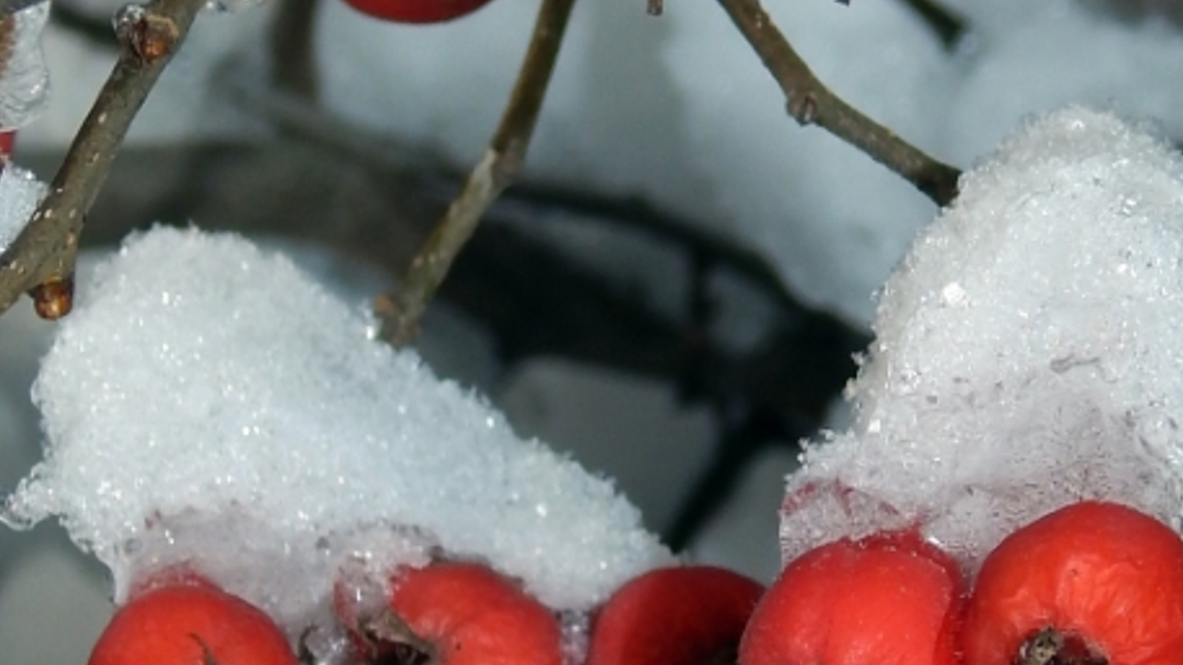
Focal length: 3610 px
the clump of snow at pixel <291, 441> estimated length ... 2.8 cm
